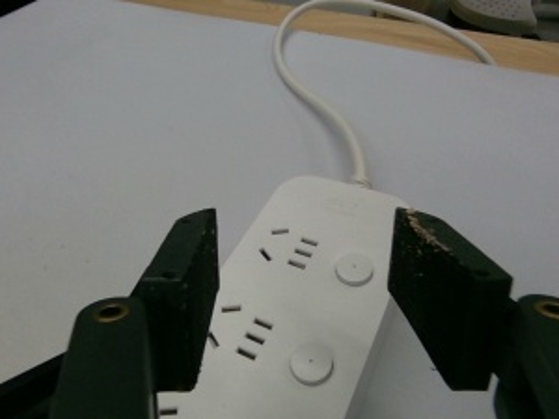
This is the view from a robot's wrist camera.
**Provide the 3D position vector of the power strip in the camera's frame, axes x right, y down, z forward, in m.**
(0.012, 0.032, 0.154)

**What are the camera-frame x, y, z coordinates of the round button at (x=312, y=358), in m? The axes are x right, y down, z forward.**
(0.014, 0.046, 0.138)

